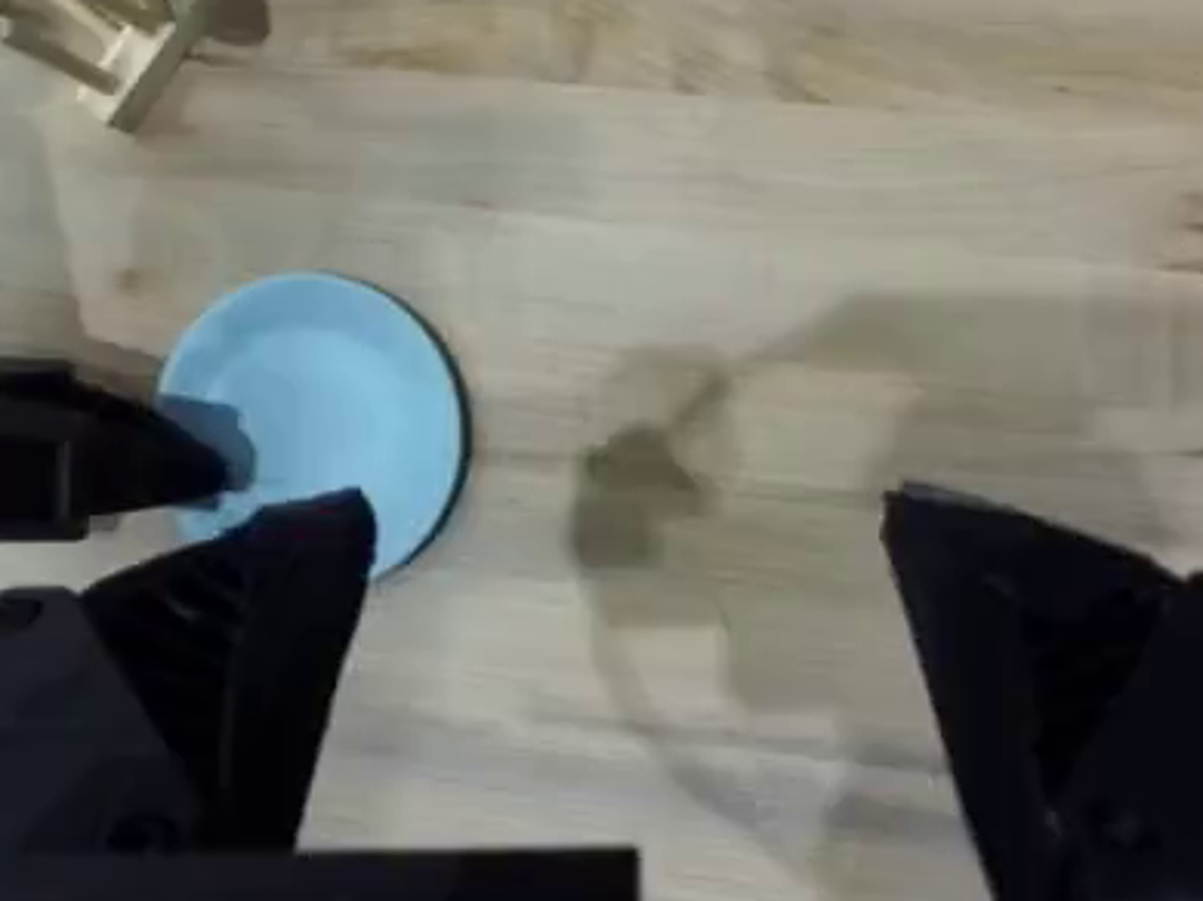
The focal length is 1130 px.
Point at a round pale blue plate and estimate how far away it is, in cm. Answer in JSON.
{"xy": [310, 377], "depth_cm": 40.6}
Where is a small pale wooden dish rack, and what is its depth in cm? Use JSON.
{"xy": [124, 53], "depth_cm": 39.7}
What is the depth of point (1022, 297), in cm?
38.0
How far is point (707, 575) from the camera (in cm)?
39.6
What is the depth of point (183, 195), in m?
0.414
